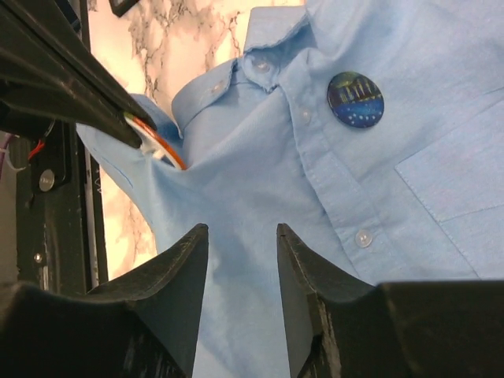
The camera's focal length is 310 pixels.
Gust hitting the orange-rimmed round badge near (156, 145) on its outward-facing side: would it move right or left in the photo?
right

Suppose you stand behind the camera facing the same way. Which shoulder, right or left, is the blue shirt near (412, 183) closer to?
right

